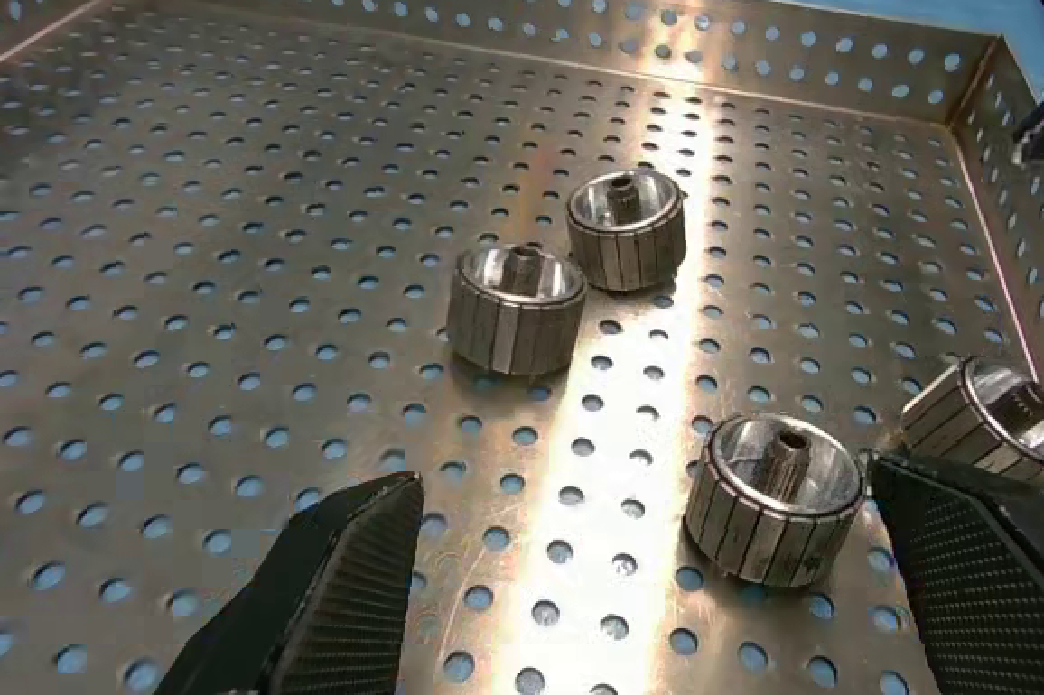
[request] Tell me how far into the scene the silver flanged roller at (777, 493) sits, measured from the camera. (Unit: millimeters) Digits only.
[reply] 144
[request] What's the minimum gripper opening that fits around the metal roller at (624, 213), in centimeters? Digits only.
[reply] 3.3
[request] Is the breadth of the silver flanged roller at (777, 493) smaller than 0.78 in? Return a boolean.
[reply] false
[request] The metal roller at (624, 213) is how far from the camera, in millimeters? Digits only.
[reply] 210
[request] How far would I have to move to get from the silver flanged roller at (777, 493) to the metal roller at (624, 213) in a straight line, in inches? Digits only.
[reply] 4.0
